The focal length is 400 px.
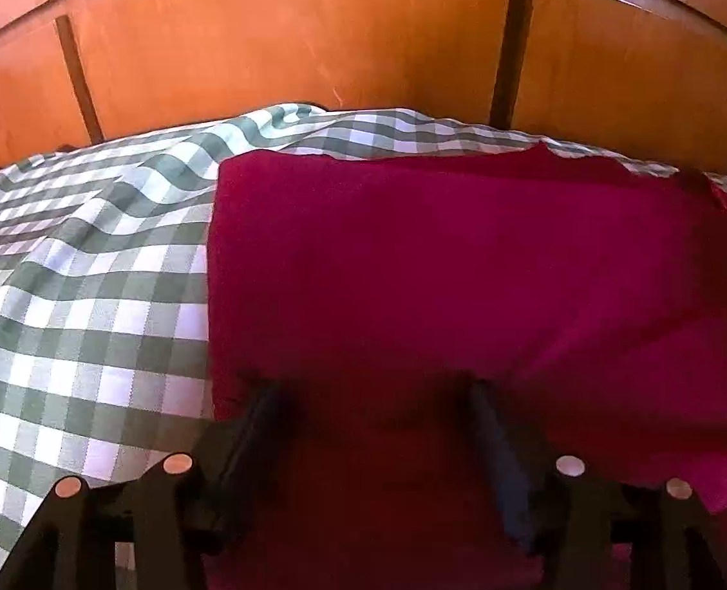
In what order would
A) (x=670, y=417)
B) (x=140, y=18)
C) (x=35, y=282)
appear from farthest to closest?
(x=140, y=18) > (x=35, y=282) > (x=670, y=417)

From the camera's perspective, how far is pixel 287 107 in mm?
273

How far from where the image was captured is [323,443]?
109mm

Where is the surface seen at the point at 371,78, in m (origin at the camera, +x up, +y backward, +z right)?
(0.180, -0.294, 0.007)

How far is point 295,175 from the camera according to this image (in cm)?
15.0

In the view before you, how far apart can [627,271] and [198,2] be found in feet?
1.143

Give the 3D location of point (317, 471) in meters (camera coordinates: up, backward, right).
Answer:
(-0.050, -0.104, -0.013)

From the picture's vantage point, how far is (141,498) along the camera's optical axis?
0.062m

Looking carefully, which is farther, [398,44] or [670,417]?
[398,44]

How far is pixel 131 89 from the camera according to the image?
289 millimetres

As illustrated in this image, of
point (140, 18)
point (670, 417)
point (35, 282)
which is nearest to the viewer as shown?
point (670, 417)

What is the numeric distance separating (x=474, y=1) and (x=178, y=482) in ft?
1.106

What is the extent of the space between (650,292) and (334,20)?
0.934 feet

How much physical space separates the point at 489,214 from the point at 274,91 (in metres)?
0.246

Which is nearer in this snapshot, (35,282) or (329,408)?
(329,408)

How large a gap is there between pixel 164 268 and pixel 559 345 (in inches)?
6.27

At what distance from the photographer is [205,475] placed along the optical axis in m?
0.074

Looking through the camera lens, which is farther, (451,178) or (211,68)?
(211,68)

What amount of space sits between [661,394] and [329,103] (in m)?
0.316

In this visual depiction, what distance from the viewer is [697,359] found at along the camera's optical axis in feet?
0.376

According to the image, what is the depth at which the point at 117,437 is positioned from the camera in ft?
0.372

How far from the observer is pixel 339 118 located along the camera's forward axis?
266 millimetres

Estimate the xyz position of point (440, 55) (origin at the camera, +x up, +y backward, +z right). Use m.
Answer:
(0.194, -0.275, 0.062)
